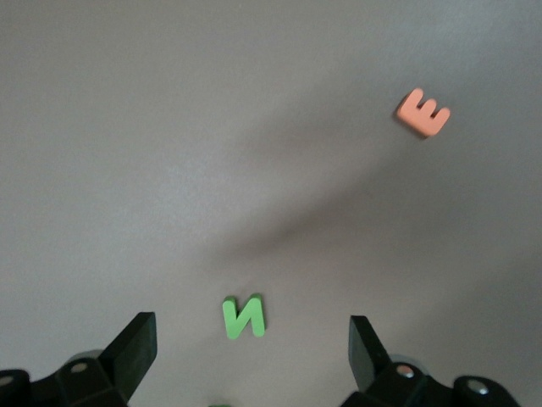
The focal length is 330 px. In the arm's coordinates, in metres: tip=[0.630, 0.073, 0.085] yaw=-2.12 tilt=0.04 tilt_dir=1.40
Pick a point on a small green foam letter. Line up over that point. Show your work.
Small green foam letter: pixel (252, 311)
Where the gripper would land: (264, 275)
Offset right in the image ≈ -0.009 m
Offset up in the image ≈ -0.026 m
Image right, in the arm's axes = (cos(yaw), sin(yaw)) = (cos(-2.12), sin(-2.12)) = (-0.522, -0.853)
Image up, in the arm's axes = (-sin(yaw), cos(yaw)) = (0.853, -0.522)
Move = offset right × image right + offset up × image up = -0.009 × (-0.522, -0.853) + (-0.026) × (0.853, -0.522) = (-0.017, 0.021) m
Target = tip + move = (0.630, 0.073) + (-0.017, 0.021) = (0.613, 0.094) m
Distance to move = √((-0.017)² + 0.021²) = 0.027 m
Already lined up (within 0.02 m)? 0.027 ≥ 0.02, so no
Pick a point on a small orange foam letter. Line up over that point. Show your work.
Small orange foam letter: pixel (422, 118)
Where the gripper would land: (264, 275)
Offset right in the image ≈ 0.114 m
Offset up in the image ≈ 0.115 m
Image right, in the arm's axes = (cos(yaw), sin(yaw)) = (cos(-2.12), sin(-2.12)) = (-0.522, -0.853)
Image up, in the arm's axes = (-sin(yaw), cos(yaw)) = (0.853, -0.522)
Move = offset right × image right + offset up × image up = 0.114 × (-0.522, -0.853) + 0.115 × (0.853, -0.522) = (0.039, -0.157) m
Target = tip + move = (0.630, 0.073) + (0.039, -0.157) = (0.669, -0.084) m
Distance to move = √(0.039² + (-0.157)²) = 0.162 m
Already lined up (within 0.02 m)? 0.162 ≥ 0.02, so no
